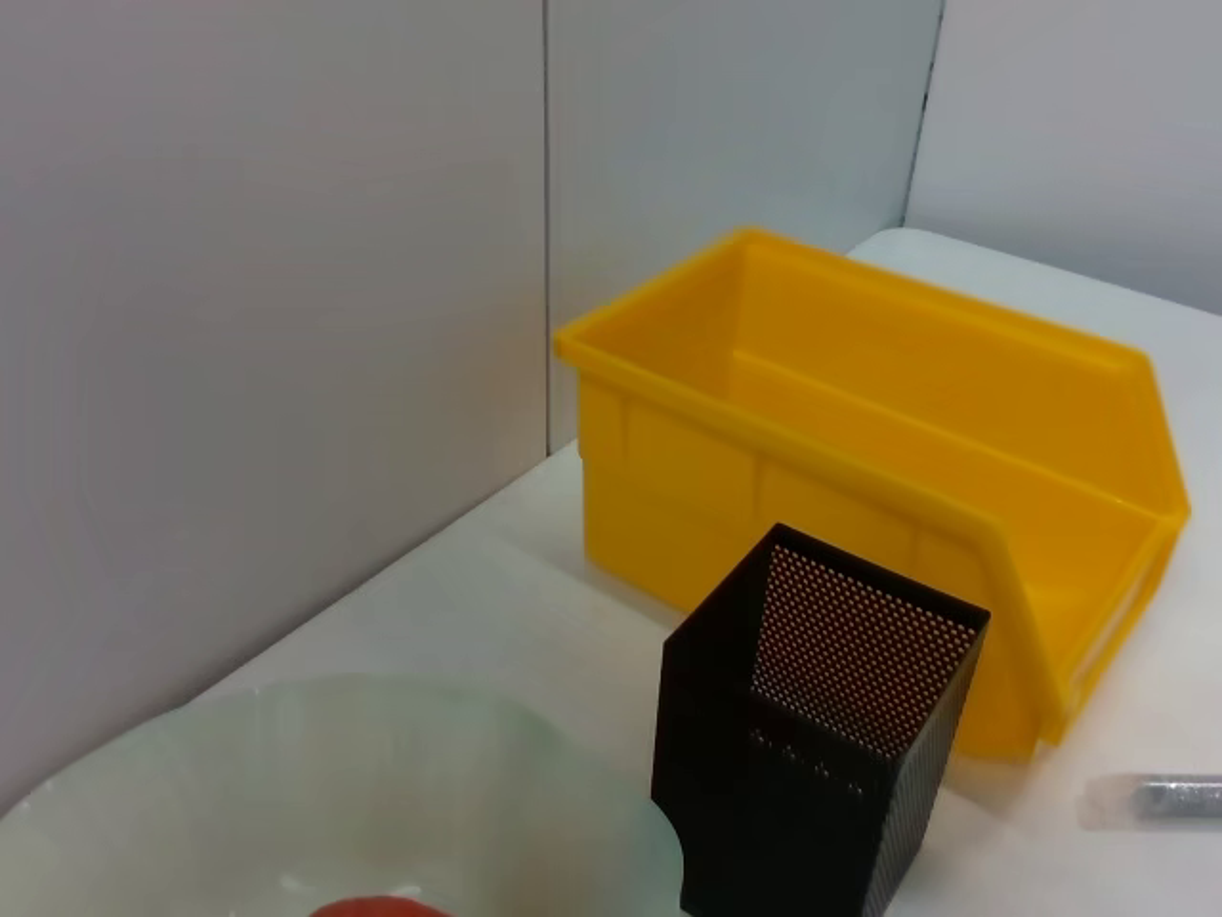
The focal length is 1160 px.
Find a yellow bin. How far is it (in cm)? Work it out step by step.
Pixel: (978, 447)
Endpoints: (585, 317), (1148, 600)
Apparent span = √((1148 - 585)² + (600 - 317)²) = 630 px
Real span ≈ 25.2 cm
Distance = focal length × real span / apparent span = 1160 × 25.2 / 630 = 46.4 cm
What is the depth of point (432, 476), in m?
0.521
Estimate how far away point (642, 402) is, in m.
0.438
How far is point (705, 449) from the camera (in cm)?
43.0
